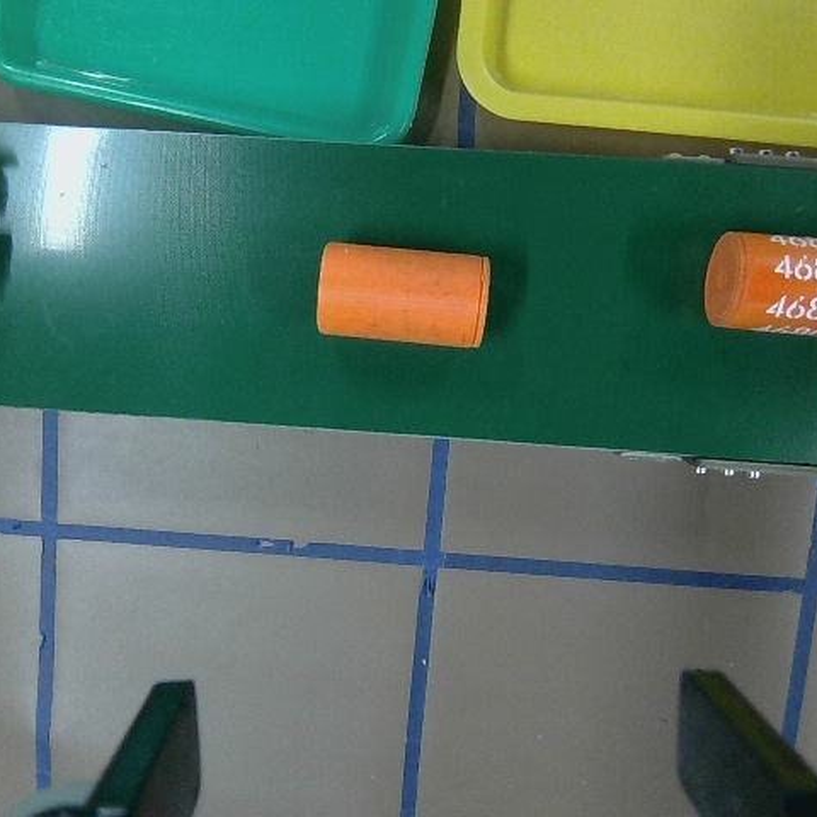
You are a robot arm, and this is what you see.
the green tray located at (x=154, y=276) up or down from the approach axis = up
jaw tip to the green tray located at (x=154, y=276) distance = 31.2 cm
